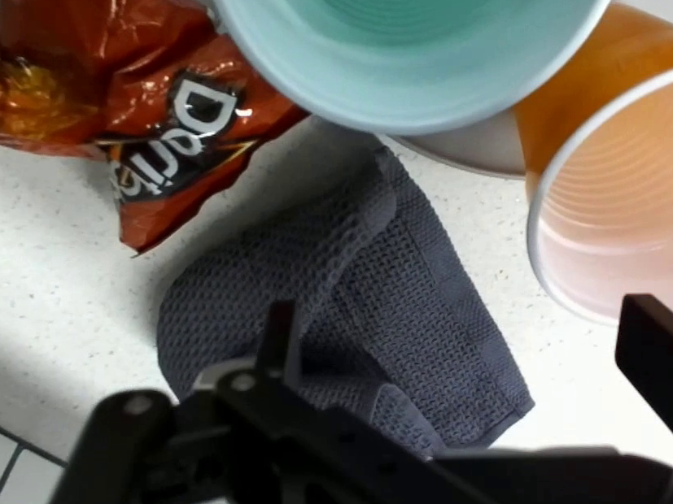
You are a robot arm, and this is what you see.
**Question:** Calculate the distance from the spot at pixel [307, 378] to the spot at pixel [600, 152]. Answer in centimetres. Round it.
**Answer:** Approximately 19 centimeters.

**Question:** Tell me which of the spot at pixel [397, 140] and the spot at pixel [600, 152] sits nearer to the lens.
**Answer:** It looks like the spot at pixel [600, 152] is nearer.

**Question:** So how far away from us is the spot at pixel [273, 98] in this picture, in centimetres? Round it.
**Answer:** That's 22 centimeters.

**Question:** What depth does the camera see the spot at pixel [386, 384] at, in centimetres? Round it.
**Answer:** 32 centimeters from the camera.

**Question:** Distance of the spot at pixel [152, 482] from the lens, in centimetres? Round it.
**Answer:** 10 centimeters from the camera.

